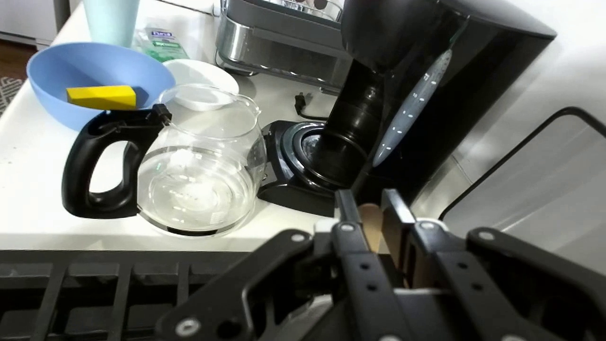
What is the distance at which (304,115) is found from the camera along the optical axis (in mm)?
668

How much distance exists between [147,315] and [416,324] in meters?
0.32

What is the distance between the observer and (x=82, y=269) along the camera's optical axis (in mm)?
308

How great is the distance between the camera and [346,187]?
48.0 cm

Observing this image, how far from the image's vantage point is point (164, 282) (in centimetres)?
33.6

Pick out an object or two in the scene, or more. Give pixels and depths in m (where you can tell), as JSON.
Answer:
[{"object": "blue bowl", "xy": [52, 97]}, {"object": "white counter", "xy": [33, 175], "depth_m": 0.390}, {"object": "glass carafe", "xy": [199, 180]}, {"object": "yellow block", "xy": [101, 97], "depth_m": 0.478}]

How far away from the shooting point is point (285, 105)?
68.2cm

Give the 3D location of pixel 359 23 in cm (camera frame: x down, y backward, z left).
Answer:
(-16.0, -37.2, -5.8)

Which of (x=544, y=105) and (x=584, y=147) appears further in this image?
(x=544, y=105)

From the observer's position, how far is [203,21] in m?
0.83

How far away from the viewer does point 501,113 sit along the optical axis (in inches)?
19.68

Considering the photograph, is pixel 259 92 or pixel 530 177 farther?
pixel 259 92

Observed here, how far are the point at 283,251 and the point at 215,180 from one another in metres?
0.36

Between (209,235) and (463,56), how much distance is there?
0.32 metres

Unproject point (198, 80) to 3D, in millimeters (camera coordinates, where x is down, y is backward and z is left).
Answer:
(-161, -607, 187)

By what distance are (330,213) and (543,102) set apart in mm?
310

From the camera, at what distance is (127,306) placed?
29.6cm

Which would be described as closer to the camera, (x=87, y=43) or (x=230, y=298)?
(x=230, y=298)
